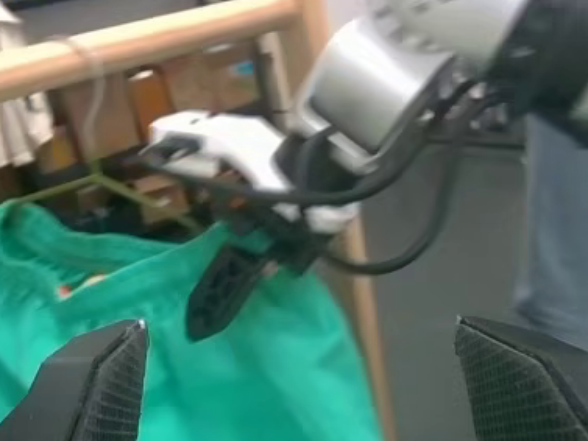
The spot at 529,342 appears at a camera distance of 3.5 inches.
The camera's distance to the spot at 248,306 is greater than its distance to the spot at 421,45 by 2.1 inches.
The spot at 326,254 and the spot at 484,415 differ in depth, and the closer of them is the spot at 484,415.
The actual distance between the spot at 248,306 and the spot at 300,401 is close to 2.5 inches.
The scene depth at the spot at 359,52 is 12.1 inches.
